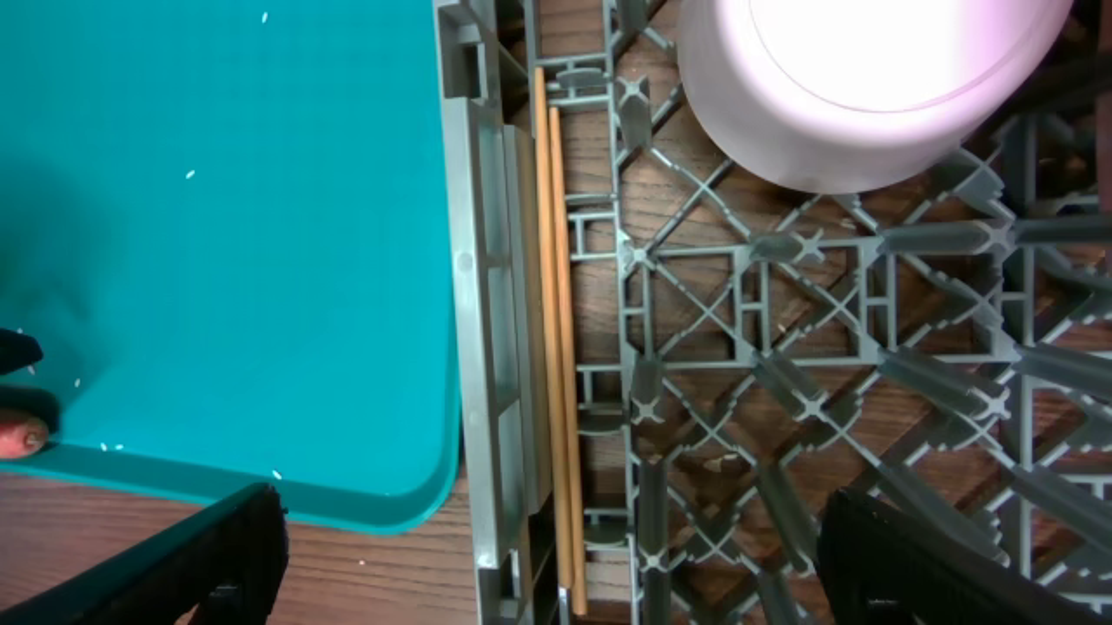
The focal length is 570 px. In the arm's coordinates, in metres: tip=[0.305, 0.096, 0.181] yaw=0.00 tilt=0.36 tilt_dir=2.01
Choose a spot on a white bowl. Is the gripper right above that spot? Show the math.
White bowl: at (871, 87)
Spot straight below the gripper: (613, 345)
Gap right in the picture ≈ 0.079 m
Gap up in the picture ≈ 0.092 m
Picture right, in the arm's axes = (cos(yaw), sin(yaw)) = (cos(0.00), sin(0.00)) = (1.000, 0.000)
Picture up, in the arm's axes = (-sin(yaw), cos(yaw)) = (0.000, 1.000)
Move = gap right * picture right + gap up * picture up = 0.079 * (1.000, 0.000) + 0.092 * (0.000, 1.000) = (0.079, 0.092) m
New position = tip + move = (0.305, 0.096) + (0.079, 0.092) = (0.384, 0.188) m
Distance to move = sqrt(0.079^2 + 0.092^2) = 0.121 m
Lined up (within 0.02 m)? 0.121 >= 0.02, so no
